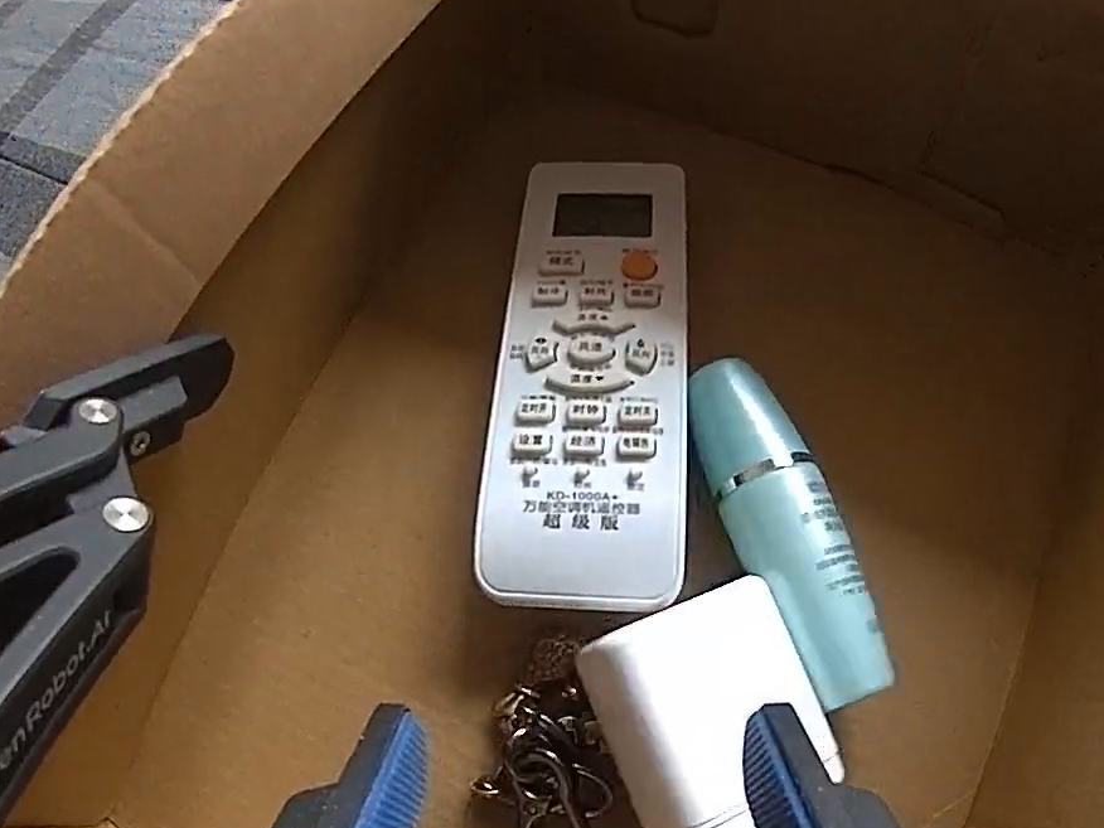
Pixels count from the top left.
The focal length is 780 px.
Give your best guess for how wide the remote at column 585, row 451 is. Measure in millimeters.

46 millimeters

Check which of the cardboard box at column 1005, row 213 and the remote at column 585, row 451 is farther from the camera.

The cardboard box

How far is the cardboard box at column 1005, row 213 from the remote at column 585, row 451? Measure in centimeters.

16.0 centimeters

